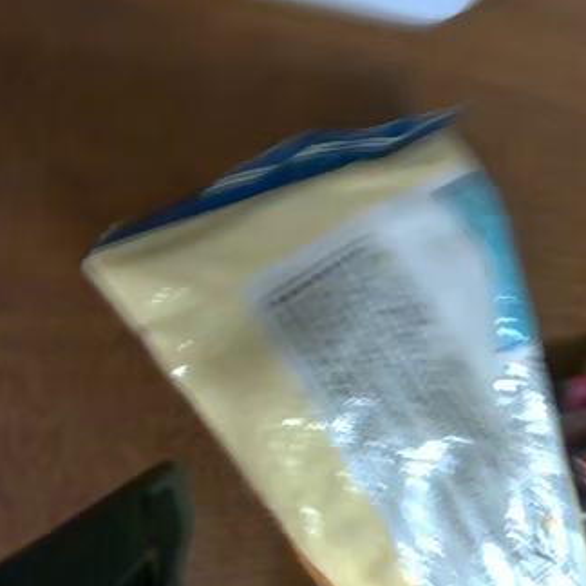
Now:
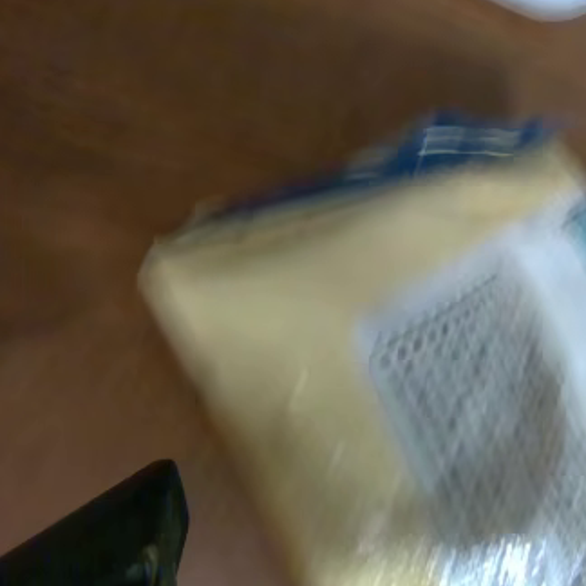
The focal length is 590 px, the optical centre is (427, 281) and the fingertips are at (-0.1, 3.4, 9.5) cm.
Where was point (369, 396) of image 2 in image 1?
[267, 341]
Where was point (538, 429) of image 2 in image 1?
[421, 359]
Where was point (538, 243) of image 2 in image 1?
[406, 214]
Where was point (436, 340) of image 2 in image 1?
[319, 296]
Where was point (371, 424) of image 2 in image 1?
[272, 362]
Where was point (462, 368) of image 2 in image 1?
[343, 316]
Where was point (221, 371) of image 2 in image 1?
[151, 331]
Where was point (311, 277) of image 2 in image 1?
[206, 257]
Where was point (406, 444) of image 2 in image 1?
[308, 376]
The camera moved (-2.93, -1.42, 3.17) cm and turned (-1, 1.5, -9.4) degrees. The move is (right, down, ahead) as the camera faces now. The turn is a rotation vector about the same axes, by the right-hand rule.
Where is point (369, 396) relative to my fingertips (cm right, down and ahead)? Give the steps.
In image 1: (267, 341)
Lens distortion: small
With the camera's turn undone = (267, 341) rotated by (1, -1.5, 9.4) degrees = (244, 303)
Shift in x = 244 - 369 = -125 px
Pixels from centre = 244 - 427 = -183 px
Depth = (focal length * move right - pixels from centre * move ahead) / shift = (590 * (-2.93) - (-183) * 3.17) / (-125) = (-1728.7 - (-580.11)) / (-125) = -1148.59 / (-125) = 9.2 cm
Right of the camera = (x - centre x) * depth / focal length = (369 - 427) * 9.2 / 590 = -0.9 cm
Down from the camera = (y - centre y) * depth / focal length = (396 - 281) * 9.2 / 590 = 1.8 cm
From the fingertips = (right, down, depth) - fingertips = (-0.9, 1.8, 9.2) - (-0.1, 3.4, 9.5) = (-0.8, -1.6, -0.3) cm
Between the fingers? maybe
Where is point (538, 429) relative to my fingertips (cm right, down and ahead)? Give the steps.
In image 1: (421, 359)
Lens distortion: small
With the camera's turn undone = (421, 359) rotated by (1, -1.5, 9.4) degrees = (394, 345)
Shift in x = 394 - 538 = -144 px
Pixels from centre = 394 - 427 = -33 px
Depth = (focal length * move right - pixels from centre * move ahead) / shift = (590 * (-2.93) - (-33) * 3.17) / (-144) = (-1728.7 - (-104.61)) / (-144) = -1624.09 / (-144) = 11.3 cm
Right of the camera = (x - centre x) * depth / focal length = (538 - 427) * 11.3 / 590 = 2.1 cm
Down from the camera = (y - centre y) * depth / focal length = (429 - 281) * 11.3 / 590 = 2.8 cm
From the fingertips = (right, down, depth) - fingertips = (2.1, 2.8, 11.3) - (-0.1, 3.4, 9.5) = (2.2, -0.6, 1.8) cm
Between the fingers? no
